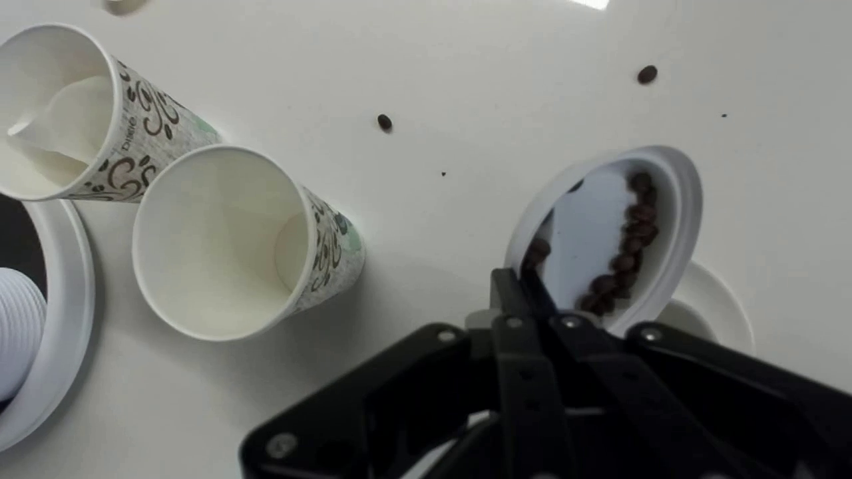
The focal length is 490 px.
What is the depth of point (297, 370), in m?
0.325
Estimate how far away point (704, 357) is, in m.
0.111
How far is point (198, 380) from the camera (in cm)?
33.8
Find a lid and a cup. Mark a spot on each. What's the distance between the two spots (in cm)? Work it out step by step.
Lid: at (575, 217), depth ≈ 18.2 cm
Cup: at (249, 251), depth ≈ 29.5 cm
Gap across the image ≈ 16.3 cm
Depth gap = 29.5 − 18.2 = 11.3 cm
Distance = √(gap across the image² + depth gap²) = √(16.3² + 11.3²) = 19.8 cm
